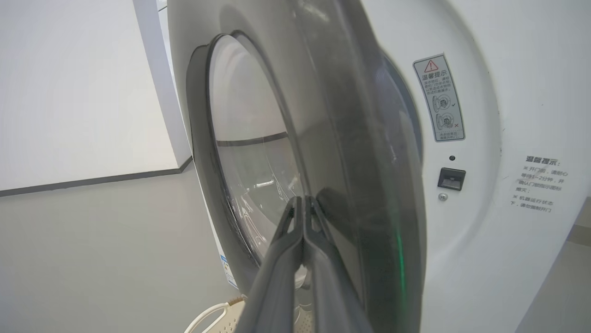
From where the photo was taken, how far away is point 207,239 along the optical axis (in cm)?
87.7

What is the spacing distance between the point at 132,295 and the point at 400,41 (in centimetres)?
88.3

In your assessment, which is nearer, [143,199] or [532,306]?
[532,306]

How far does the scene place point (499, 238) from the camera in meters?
0.191

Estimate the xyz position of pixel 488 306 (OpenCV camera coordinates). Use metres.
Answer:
(0.192, 0.141, 0.215)

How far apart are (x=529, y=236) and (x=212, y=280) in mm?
737

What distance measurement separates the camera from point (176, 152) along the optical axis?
1.617 meters

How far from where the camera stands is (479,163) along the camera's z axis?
0.636 ft

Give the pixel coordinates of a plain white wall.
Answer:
(69,93)

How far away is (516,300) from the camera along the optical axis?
0.197 meters

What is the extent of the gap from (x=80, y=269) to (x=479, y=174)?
113.7 centimetres

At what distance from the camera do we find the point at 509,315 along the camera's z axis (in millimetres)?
204

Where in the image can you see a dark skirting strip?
(93, 180)

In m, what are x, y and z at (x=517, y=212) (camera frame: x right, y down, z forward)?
(0.181, 0.039, 0.177)

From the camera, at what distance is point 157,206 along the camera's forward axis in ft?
3.854

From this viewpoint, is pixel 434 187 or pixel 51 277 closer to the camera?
pixel 434 187

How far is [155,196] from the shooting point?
127.5 centimetres

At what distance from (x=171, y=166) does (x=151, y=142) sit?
20.8 centimetres

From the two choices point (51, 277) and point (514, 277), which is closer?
point (514, 277)
